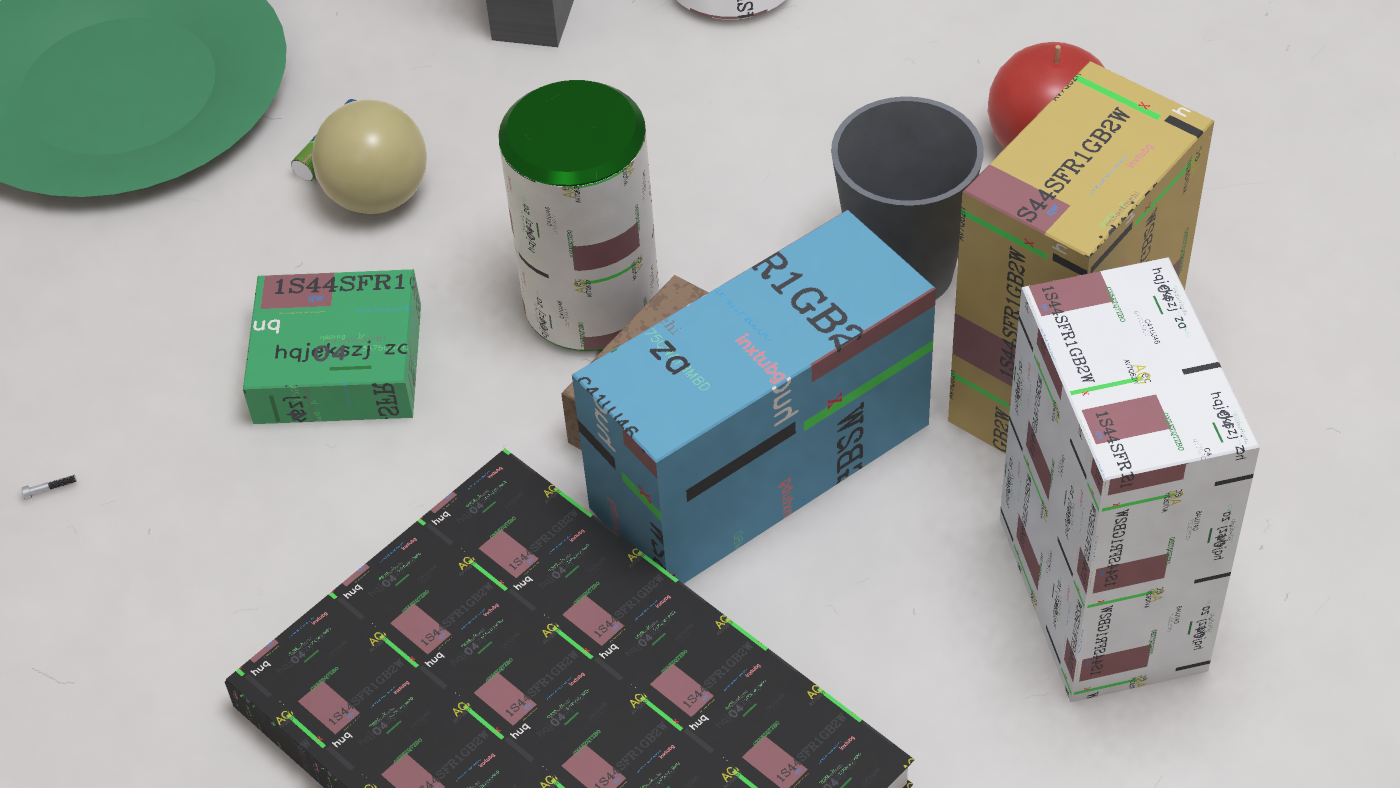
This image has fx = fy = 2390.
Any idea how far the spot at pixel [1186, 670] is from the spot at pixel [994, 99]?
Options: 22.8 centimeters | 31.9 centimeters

31.9 centimeters

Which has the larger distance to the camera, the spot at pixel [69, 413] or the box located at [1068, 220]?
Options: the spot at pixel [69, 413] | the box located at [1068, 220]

the spot at pixel [69, 413]

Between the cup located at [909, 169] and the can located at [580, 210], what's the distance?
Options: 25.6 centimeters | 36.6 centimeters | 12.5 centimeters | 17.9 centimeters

17.9 centimeters

